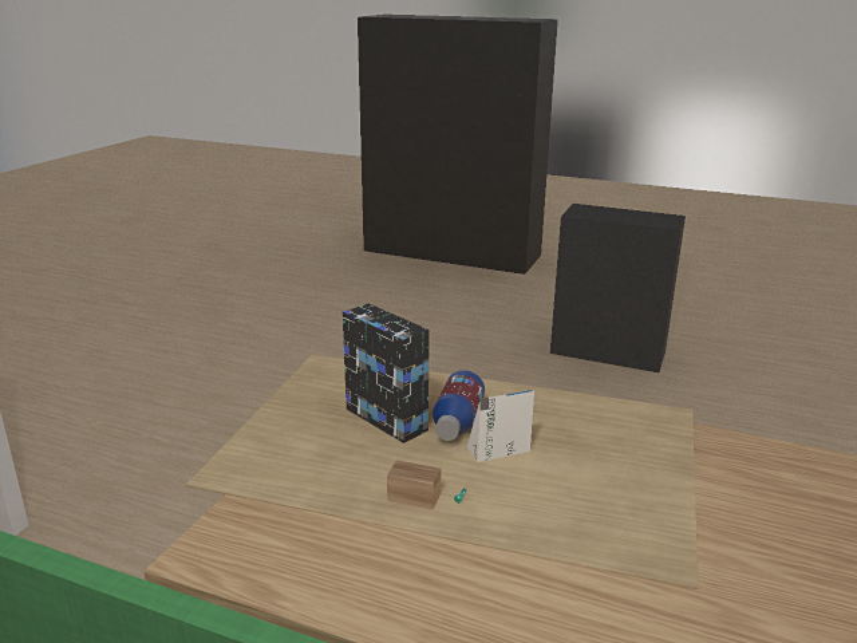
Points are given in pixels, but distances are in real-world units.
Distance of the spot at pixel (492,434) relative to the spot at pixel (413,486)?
136 mm
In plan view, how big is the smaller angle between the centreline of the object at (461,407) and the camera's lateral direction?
75°
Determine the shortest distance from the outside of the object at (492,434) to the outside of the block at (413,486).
81 mm
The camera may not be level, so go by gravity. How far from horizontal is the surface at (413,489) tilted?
90°
